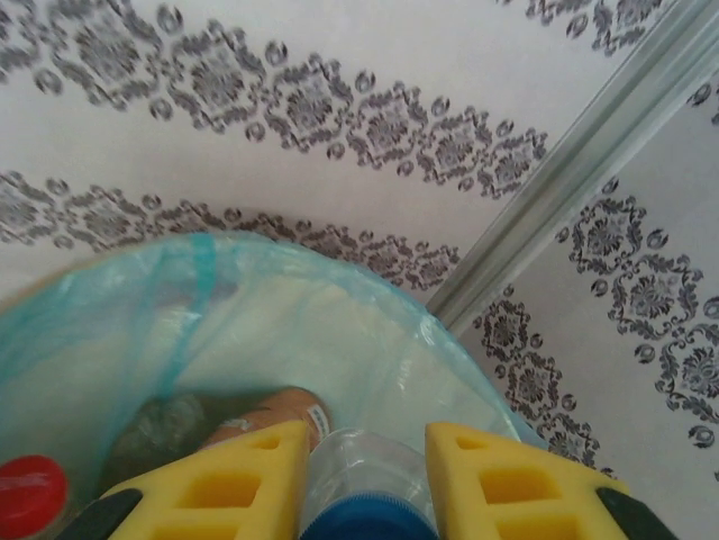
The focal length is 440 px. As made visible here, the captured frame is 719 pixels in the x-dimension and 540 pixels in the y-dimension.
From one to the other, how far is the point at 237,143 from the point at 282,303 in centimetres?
12.0

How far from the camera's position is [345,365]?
11.79 inches

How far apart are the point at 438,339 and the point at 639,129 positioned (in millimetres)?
225

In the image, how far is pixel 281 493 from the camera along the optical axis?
0.215 feet

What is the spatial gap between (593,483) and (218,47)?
0.911 feet

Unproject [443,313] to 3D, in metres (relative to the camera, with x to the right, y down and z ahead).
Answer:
(0.092, 0.042, 0.486)

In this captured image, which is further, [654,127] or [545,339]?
[545,339]

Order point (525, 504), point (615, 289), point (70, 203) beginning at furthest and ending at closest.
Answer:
point (615, 289) > point (70, 203) > point (525, 504)

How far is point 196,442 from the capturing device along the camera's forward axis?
11.41 inches

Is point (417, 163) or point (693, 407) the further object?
point (417, 163)

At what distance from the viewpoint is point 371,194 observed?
36.5cm

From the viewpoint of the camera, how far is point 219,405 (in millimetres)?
319

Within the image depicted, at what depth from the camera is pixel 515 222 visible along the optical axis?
40.3cm

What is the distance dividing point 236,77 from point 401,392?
223 millimetres

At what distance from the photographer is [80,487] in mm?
249

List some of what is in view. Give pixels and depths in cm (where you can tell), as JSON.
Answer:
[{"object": "brownish bottle", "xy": [271, 415], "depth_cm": 29.8}, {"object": "clear blue-capped bottle", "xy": [362, 478]}, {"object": "red cap", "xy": [28, 495], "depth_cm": 18.1}]

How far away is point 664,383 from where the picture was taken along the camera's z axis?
0.298 metres

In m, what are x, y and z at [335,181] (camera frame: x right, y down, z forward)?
(-0.019, -0.073, 0.349)
